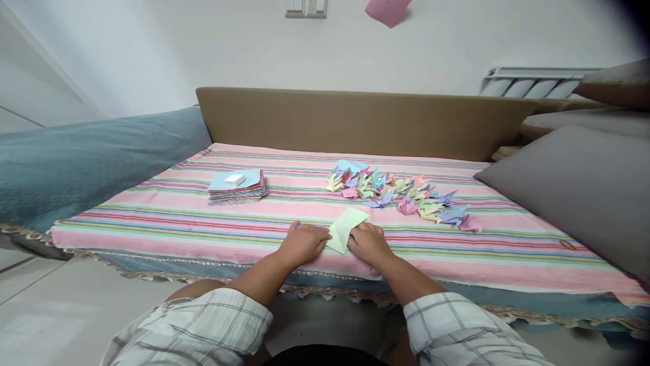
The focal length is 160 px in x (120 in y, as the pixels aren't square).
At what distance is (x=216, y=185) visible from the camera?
453 millimetres

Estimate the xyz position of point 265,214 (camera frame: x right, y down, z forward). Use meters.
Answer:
(-0.144, 0.110, 0.441)

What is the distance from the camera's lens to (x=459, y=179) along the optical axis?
2.134 feet

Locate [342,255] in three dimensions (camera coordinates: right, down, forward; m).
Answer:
(0.051, 0.204, 0.350)

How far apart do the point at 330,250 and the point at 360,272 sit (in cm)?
9.1

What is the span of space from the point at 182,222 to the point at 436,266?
607 millimetres

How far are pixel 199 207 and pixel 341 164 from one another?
1.751ft

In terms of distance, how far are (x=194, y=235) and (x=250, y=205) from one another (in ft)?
0.50

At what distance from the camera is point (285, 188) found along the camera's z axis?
24.04 inches

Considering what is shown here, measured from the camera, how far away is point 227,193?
1.413 ft

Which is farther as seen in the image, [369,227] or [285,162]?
[285,162]

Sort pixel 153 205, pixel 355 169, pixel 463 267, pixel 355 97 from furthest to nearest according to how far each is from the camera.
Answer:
pixel 355 97 → pixel 355 169 → pixel 153 205 → pixel 463 267

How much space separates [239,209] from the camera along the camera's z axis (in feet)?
1.51

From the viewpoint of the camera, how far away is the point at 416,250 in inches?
14.08

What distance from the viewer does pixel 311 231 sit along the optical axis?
0.33 m

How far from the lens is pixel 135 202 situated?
0.47 m

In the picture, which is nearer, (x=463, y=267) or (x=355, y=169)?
(x=463, y=267)

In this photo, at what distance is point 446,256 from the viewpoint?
34.9cm

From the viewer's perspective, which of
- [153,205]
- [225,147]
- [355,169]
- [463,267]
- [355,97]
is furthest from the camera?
[225,147]

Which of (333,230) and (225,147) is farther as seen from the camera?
(225,147)

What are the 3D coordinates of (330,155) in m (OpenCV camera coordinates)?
(0.049, -0.155, 0.680)

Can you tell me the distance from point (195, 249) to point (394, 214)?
51.5 cm

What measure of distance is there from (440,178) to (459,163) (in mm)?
301
